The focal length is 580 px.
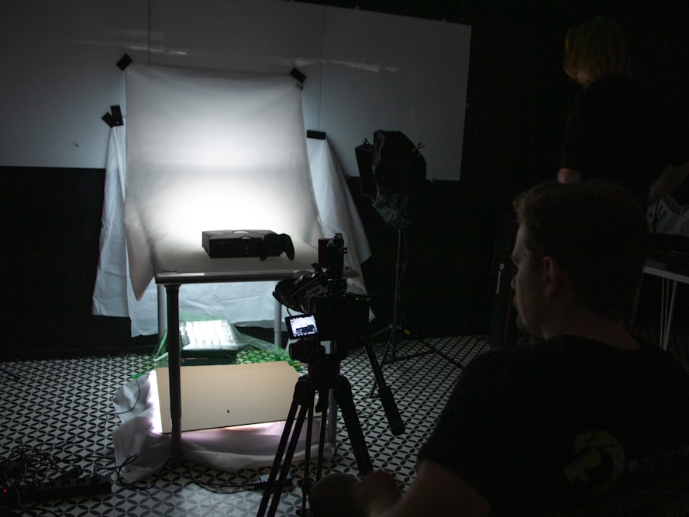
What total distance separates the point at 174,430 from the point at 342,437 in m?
0.69

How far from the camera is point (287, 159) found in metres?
2.76

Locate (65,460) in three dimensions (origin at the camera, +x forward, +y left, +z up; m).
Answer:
(2.08, 1.02, -0.74)

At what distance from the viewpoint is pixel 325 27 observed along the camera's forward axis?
10.0ft

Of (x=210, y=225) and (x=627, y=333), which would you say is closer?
(x=627, y=333)

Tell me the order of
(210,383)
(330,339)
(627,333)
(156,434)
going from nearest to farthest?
(627,333) < (330,339) < (156,434) < (210,383)

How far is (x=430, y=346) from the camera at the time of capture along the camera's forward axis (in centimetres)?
333

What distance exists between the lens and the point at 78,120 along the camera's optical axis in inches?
109

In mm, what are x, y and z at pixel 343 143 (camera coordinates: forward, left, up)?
(3188, 5, 639)

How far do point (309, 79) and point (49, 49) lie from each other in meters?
1.26

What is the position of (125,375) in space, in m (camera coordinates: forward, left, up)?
(2.85, 1.09, -0.59)

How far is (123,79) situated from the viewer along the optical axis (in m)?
2.79

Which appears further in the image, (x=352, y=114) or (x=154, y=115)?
(x=352, y=114)

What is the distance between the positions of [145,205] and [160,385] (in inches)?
30.4

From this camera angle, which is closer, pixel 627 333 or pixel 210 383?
pixel 627 333

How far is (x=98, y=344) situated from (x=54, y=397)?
1.72ft

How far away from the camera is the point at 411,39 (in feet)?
10.6

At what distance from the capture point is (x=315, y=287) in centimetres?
154

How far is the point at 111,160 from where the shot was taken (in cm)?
281

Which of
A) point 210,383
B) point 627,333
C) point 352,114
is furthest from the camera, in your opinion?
point 352,114

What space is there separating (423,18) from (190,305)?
6.73 ft

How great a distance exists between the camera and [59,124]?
276cm

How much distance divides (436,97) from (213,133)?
1384 millimetres
